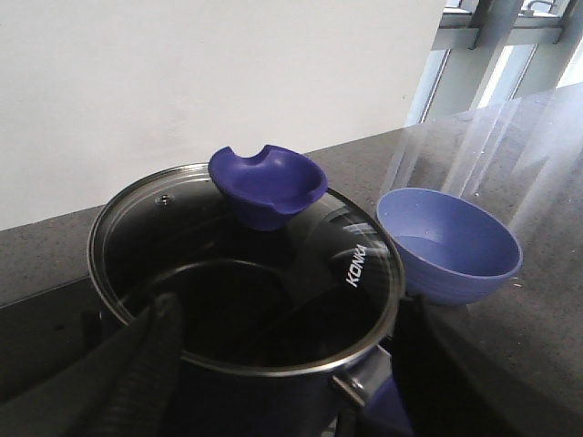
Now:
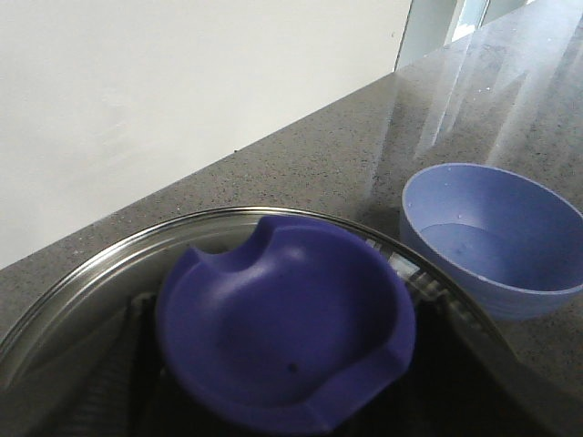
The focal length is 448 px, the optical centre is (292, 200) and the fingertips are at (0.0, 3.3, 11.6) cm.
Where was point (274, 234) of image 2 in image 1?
[270, 153]
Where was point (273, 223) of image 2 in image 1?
[270, 148]
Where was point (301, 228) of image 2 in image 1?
[283, 152]
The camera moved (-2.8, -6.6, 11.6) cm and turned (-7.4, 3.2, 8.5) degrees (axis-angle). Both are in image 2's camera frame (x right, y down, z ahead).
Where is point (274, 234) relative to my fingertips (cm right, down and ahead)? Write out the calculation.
In image 1: (270, 153)
Lens distortion: small
Corrected for the turn = (270, 153) rotated by (7.4, -3.2, -8.5) degrees = (233, 99)
Shift in y = 99 − 234 = -135 px
Pixels from centre = 99 − 200 = -101 px
Depth = (focal length × move down − pixels from centre × move ahead) ÷ shift = (448 × (-6.6) − (-101) × 11.6) ÷ (-135) = (-2956.8 − (-1171.6)) ÷ (-135) = -1785.2 ÷ (-135) = 13.2 cm
Right of the camera = (x − centre x) × depth ÷ focal length = (274 − 292) × 13.2 ÷ 448 = -0.5 cm
Down from the camera = (y − centre y) × depth ÷ focal length = (234 − 200) × 13.2 ÷ 448 = 1.0 cm
Offset = (right, down, depth) − fingertips = (-0.5, 1.0, 13.2) − (0.0, 3.3, 11.6) = (-0.5, -2.3, 1.6) cm
Between the fingers? no
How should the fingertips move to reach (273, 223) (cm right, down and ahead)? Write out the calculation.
In image 1: (270, 148)
Lens distortion: small
Corrected for the turn = (270, 148) rotated by (7.4, -3.2, -8.5) degrees = (232, 94)
Shift in y = 94 − 223 = -129 px
Pixels from centre = 94 − 200 = -106 px
Depth = (focal length × move down − pixels from centre × move ahead) ÷ shift = (448 × (-6.6) − (-106) × 11.6) ÷ (-129) = (-2956.8 − (-1229.6)) ÷ (-129) = -1727.2 ÷ (-129) = 13.4 cm
Right of the camera = (x − centre x) × depth ÷ focal length = (273 − 292) × 13.4 ÷ 448 = -0.6 cm
Down from the camera = (y − centre y) × depth ÷ focal length = (223 − 200) × 13.4 ÷ 448 = 0.7 cm
Offset = (right, down, depth) − fingertips = (-0.6, 0.7, 13.4) − (0.0, 3.3, 11.6) = (-0.6, -2.6, 1.8) cm
Between the fingers? no
